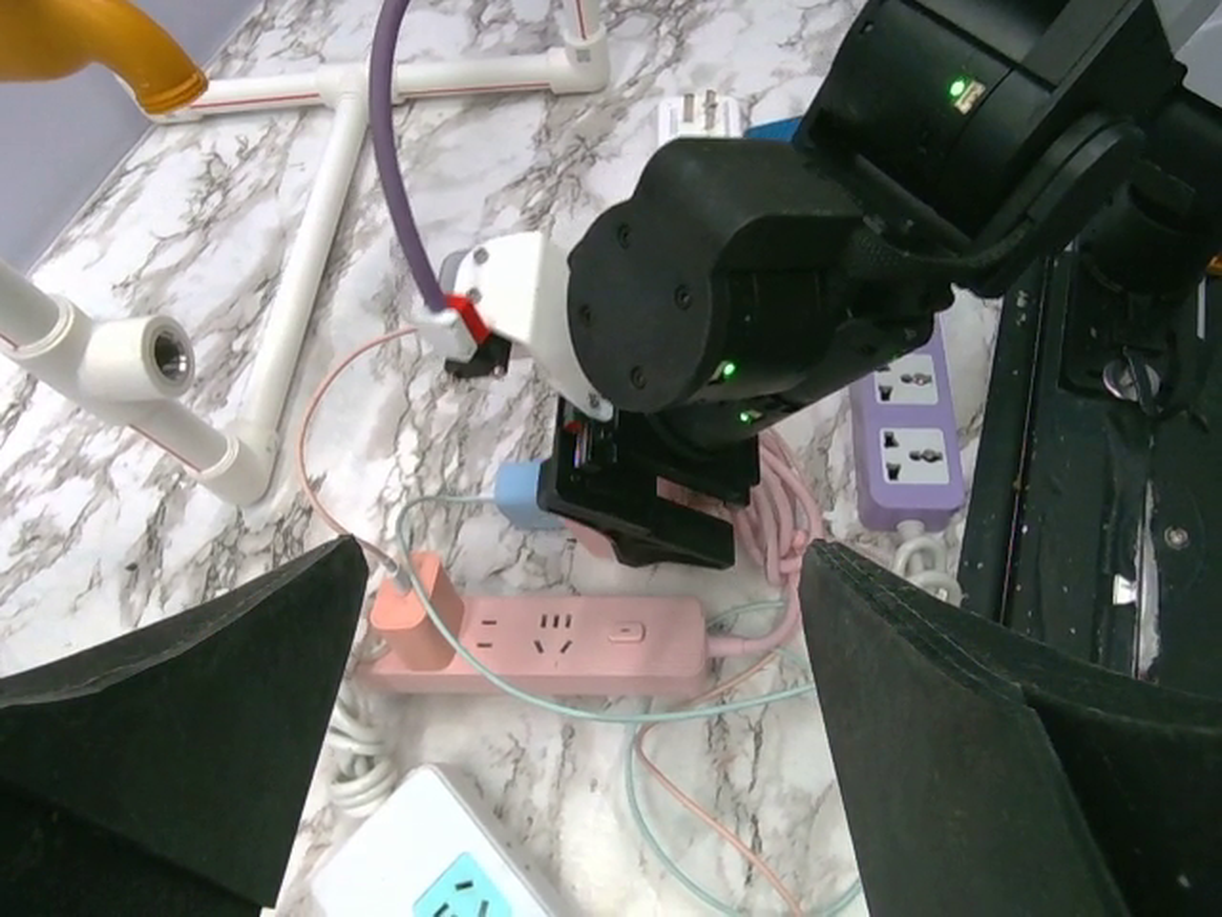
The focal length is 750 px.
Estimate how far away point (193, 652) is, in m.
0.090
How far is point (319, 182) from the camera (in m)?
0.557
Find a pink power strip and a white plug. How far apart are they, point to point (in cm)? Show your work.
Pink power strip: at (554, 644), depth ≈ 36.8 cm
White plug: at (707, 113), depth ≈ 49.4 cm
Difference in the image plane ≈ 33.4 cm
Depth difference = 49.4 - 36.8 = 12.6 cm
Straight-line distance = √(difference in the image plane² + depth difference²) = √(33.4² + 12.6²) = 35.7 cm
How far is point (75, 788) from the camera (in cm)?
6.9
